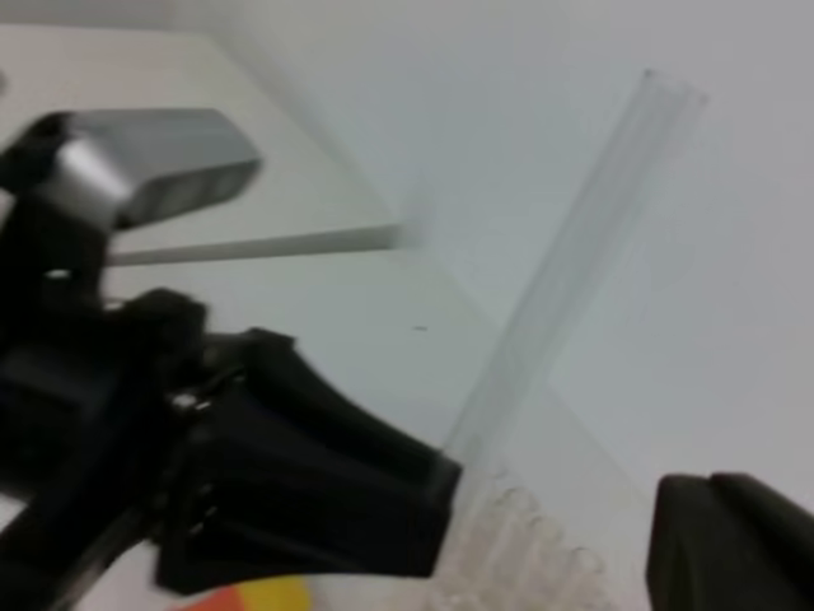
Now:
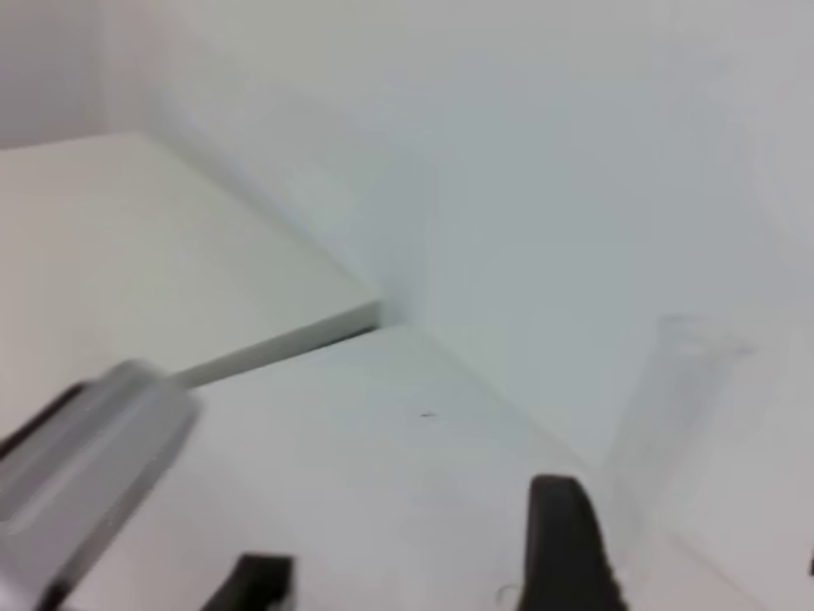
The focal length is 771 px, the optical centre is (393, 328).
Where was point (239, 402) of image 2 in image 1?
[243, 286]
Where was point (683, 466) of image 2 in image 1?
[641, 406]
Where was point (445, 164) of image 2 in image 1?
[474, 99]
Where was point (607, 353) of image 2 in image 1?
[591, 293]
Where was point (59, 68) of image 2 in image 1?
out of view
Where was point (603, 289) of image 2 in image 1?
[598, 232]
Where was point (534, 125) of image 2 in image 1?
[563, 68]
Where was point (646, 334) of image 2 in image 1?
[630, 277]
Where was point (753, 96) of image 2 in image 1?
[763, 58]
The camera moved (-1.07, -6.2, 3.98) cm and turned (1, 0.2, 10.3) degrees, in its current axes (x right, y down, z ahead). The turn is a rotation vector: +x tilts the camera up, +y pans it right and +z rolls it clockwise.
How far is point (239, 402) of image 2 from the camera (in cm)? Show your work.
Same point in image 1: (243, 286)
Lens distortion: small
With the camera's turn undone = (243, 286) rotated by (-1, -0.2, -10.3) degrees = (236, 327)
Parallax in y = 327 - 402 = -75 px
Pixels from centre = 327 - 328 = -1 px
Depth = (focal length * move down - pixels from centre * move ahead) / parallax = (771 * (-6.2) - (-1) * 3.98) / (-75) = (-4780.2 - (-3.98)) / (-75) = -4776.22 / (-75) = 63.7 cm
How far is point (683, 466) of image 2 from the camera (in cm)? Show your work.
Same point in image 1: (641, 406)
Lens distortion: small
With the camera's turn undone = (641, 406) rotated by (-1, -0.2, -10.3) degrees = (650, 374)
Parallax in y = 374 - 466 = -92 px
Pixels from centre = 374 - 328 = 46 px
Depth = (focal length * move down - pixels from centre * move ahead) / parallax = (771 * (-6.2) - 46 * 3.98) / (-92) = (-4780.2 - 183.08) / (-92) = -4963.28 / (-92) = 53.9 cm
